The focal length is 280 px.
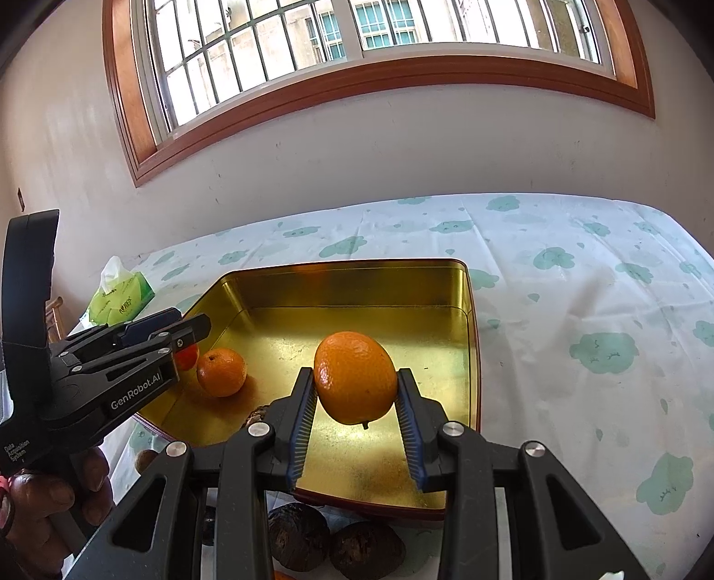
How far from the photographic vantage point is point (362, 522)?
101mm

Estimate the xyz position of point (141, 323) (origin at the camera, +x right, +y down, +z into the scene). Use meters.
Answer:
(-0.162, 0.023, 0.165)

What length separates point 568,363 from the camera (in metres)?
0.158

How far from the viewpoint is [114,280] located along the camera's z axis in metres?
0.333

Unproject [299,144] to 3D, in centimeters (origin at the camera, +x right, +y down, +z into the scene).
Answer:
(-13.0, -33.6, 57.8)

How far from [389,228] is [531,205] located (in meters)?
0.250

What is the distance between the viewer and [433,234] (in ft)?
1.196

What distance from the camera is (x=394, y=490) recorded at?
0.124 meters

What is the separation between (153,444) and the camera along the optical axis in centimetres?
16.5

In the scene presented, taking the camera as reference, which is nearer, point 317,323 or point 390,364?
point 390,364

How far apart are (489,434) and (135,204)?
113.3 centimetres

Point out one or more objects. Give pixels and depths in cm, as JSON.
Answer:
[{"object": "green tissue pack", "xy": [121, 297], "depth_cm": 33.9}, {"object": "gold tin tray", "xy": [348, 282], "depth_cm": 24.8}]

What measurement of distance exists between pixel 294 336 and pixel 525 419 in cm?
20.0

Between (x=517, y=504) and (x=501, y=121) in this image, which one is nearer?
(x=517, y=504)

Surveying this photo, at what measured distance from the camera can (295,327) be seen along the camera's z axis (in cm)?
25.9

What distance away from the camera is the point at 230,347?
0.254 m

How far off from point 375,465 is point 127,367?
145 mm

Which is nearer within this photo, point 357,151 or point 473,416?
point 473,416
